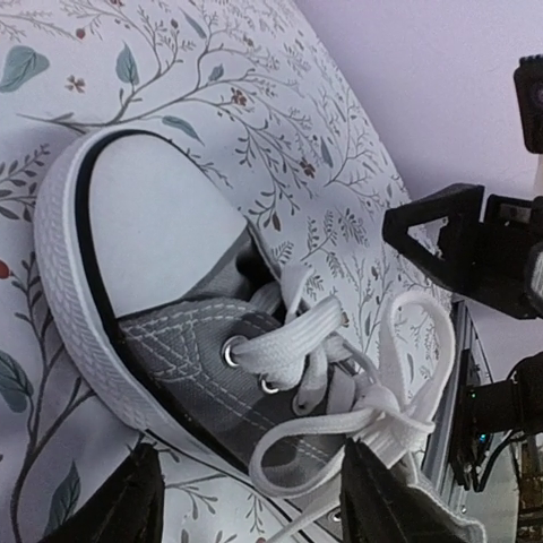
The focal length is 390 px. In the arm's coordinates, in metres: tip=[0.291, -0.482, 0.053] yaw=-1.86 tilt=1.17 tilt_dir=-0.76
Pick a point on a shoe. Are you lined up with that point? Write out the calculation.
Shoe: pixel (195, 336)
Where the gripper would land if lowered vertically: (240, 461)
Offset right in the picture ≈ -0.018 m
Offset up in the picture ≈ 0.032 m
Picture right, in the arm's axes = (cos(yaw), sin(yaw)) = (cos(-1.86), sin(-1.86)) = (-0.285, -0.958)
Picture up, in the arm's axes = (-sin(yaw), cos(yaw)) = (0.958, -0.285)
Move = offset right · picture right + offset up · picture up = -0.018 · (-0.285, -0.958) + 0.032 · (0.958, -0.285) = (0.036, 0.008) m
Goal = tip + move = (0.291, -0.482) + (0.036, 0.008) = (0.327, -0.474) m
Length of the move = √(0.036² + 0.008²) = 0.037 m
Lined up (within 0.02 m)? 0.037 ≥ 0.02, so no
